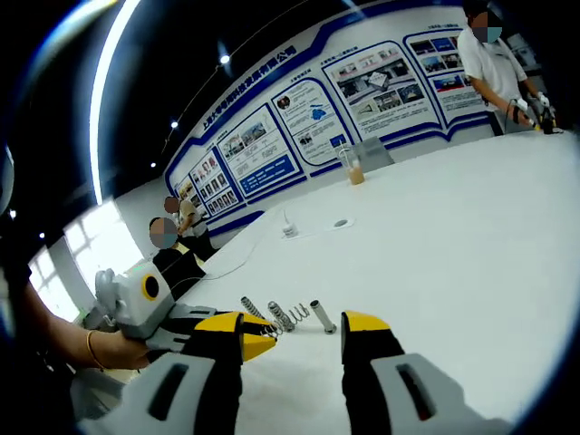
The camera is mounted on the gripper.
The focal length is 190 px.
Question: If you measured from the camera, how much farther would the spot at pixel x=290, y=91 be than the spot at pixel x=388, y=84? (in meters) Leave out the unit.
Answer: 0.49

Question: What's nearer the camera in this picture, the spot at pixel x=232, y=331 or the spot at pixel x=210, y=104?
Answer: spot at pixel x=232, y=331

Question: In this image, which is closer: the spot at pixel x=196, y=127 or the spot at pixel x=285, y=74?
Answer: spot at pixel x=285, y=74

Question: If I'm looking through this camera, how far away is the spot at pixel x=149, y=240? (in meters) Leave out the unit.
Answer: 3.64

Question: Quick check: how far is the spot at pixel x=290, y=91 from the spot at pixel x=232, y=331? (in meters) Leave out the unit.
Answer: 2.46

